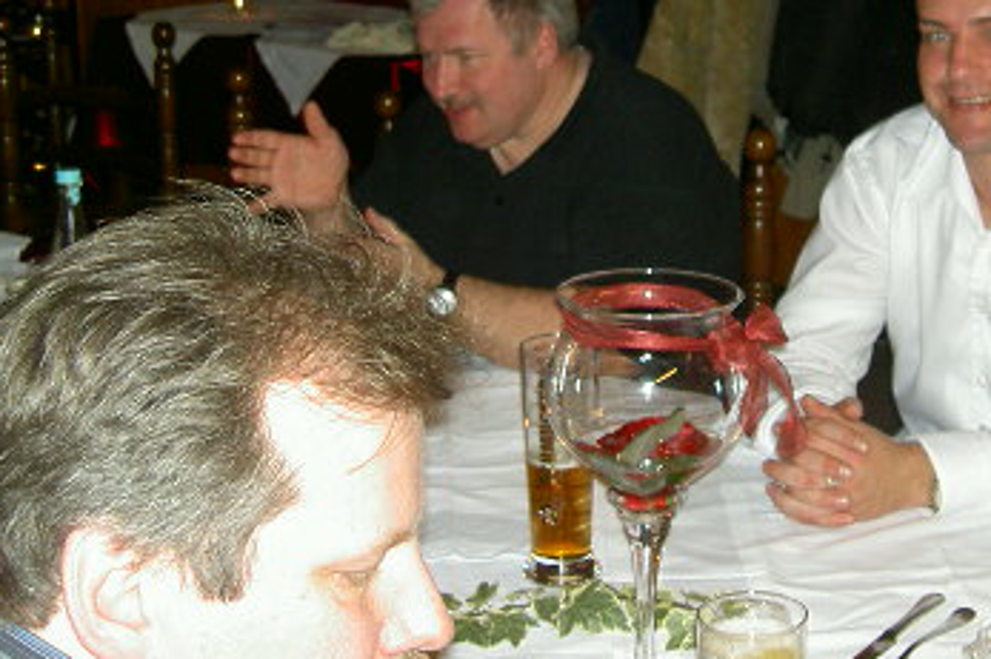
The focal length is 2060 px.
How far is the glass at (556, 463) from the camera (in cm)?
186.0
